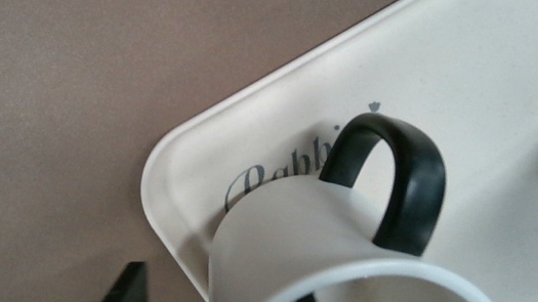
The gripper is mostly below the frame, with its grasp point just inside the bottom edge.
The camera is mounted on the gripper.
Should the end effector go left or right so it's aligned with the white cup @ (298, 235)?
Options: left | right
right
